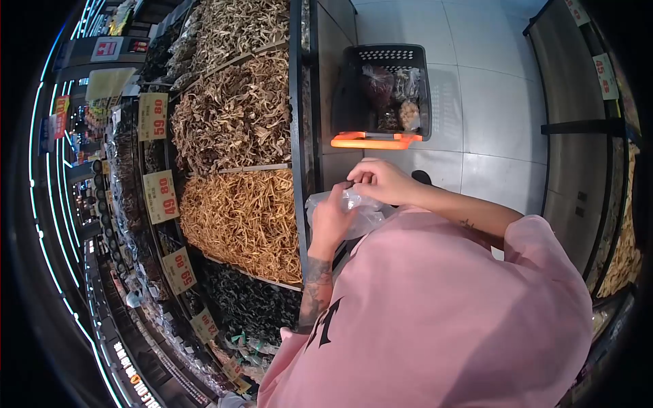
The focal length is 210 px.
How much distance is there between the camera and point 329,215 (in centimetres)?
39.3

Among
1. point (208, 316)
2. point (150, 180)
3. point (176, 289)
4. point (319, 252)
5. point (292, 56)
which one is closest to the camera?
point (319, 252)

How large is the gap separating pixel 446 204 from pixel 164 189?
990mm

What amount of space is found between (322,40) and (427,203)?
746 millimetres

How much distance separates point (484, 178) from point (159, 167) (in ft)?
6.80

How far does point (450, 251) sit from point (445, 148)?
119.5cm

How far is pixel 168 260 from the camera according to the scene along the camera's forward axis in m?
0.71

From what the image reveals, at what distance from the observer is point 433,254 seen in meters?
0.23

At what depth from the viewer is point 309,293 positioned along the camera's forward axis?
0.39m

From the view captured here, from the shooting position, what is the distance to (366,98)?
1.13 meters

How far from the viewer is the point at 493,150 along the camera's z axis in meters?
1.09

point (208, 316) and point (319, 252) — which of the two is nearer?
point (319, 252)

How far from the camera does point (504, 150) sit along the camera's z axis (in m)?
1.08

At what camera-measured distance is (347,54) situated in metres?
0.80

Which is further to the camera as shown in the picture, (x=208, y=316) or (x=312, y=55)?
(x=208, y=316)

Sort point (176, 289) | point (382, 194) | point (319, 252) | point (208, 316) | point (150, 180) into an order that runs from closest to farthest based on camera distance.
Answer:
point (382, 194) → point (319, 252) → point (150, 180) → point (176, 289) → point (208, 316)

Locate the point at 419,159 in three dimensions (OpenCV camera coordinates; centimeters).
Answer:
(56.7, -26.8, 125.4)

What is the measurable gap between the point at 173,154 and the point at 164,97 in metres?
0.30

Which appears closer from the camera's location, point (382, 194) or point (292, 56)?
point (382, 194)

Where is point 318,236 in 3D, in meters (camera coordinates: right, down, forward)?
(-0.027, 0.071, 0.403)

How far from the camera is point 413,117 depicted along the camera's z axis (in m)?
1.02

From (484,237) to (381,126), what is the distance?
3.360ft

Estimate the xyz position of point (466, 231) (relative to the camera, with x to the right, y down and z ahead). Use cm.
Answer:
(24.6, 5.7, 32.0)
